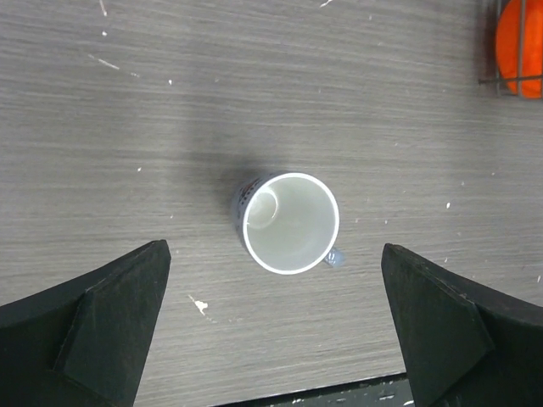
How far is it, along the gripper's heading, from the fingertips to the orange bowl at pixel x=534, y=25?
25.6 centimeters

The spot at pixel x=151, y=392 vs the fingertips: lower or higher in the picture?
lower

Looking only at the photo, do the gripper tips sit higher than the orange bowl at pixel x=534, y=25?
no

